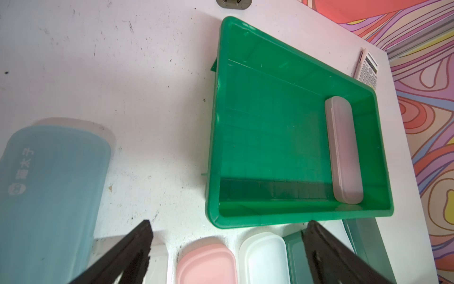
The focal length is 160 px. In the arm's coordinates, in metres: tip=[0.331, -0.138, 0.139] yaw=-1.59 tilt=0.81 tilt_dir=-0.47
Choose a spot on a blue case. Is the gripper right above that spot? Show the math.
Blue case: at (54, 162)
Going straight down, the gripper lands at: (186, 203)
Offset right in the picture ≈ -0.129 m
Offset up in the picture ≈ 0.043 m
Picture right, in the arm's axes = (cos(yaw), sin(yaw)) = (cos(-1.59), sin(-1.59)) = (-0.019, -1.000)
Picture up, in the arm's axes = (-sin(yaw), cos(yaw)) = (1.000, -0.019)
Move = offset right · picture right + offset up · picture up = -0.129 · (-0.019, -1.000) + 0.043 · (1.000, -0.019) = (0.045, 0.128) m
Target = tip + move = (0.331, -0.138) + (0.045, 0.128) = (0.376, -0.010) m
Length of the move = √(0.045² + 0.128²) = 0.136 m
Lined up (within 0.02 m)? 0.136 ≥ 0.02, so no
